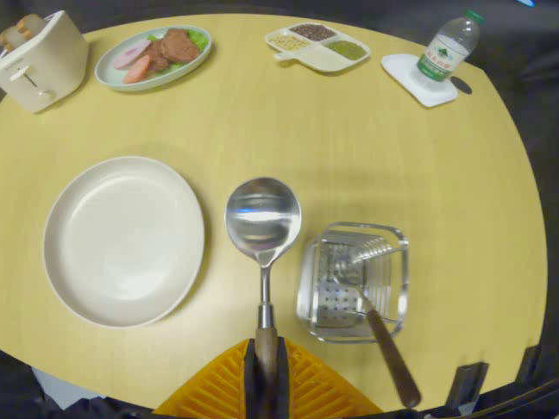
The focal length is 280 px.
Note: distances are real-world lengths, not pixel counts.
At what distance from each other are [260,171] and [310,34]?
1.123 ft

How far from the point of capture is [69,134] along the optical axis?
33.7cm

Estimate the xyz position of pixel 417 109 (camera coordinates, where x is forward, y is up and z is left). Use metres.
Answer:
(0.393, 0.192, -0.220)

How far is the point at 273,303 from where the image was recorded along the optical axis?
0.280m

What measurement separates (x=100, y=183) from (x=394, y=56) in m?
0.542

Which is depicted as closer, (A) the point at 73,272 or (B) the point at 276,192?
(B) the point at 276,192

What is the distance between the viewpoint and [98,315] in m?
0.240

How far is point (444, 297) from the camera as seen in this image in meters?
0.295

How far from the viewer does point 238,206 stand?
16.8 cm

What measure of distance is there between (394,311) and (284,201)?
214 millimetres

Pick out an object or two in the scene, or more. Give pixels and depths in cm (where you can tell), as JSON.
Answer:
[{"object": "white plate", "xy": [123, 241], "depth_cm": 28.4}, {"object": "divided tray", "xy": [317, 46], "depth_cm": 41.0}, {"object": "cream toaster", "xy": [40, 62]}, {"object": "wire cutlery holder", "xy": [352, 284]}, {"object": "spoon", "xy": [263, 220], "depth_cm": 16.3}, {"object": "yellow table", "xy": [317, 141], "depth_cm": 35.2}]

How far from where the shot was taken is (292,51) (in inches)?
15.67

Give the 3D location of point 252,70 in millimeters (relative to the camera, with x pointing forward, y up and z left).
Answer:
(393, 252, 40)

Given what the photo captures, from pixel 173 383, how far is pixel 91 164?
1.107 ft

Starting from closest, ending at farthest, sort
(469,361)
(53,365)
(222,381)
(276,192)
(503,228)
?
(222,381) < (276,192) < (53,365) < (469,361) < (503,228)

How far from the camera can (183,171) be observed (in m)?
0.326

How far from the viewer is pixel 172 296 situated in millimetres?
254

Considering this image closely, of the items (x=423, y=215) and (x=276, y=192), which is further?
(x=423, y=215)
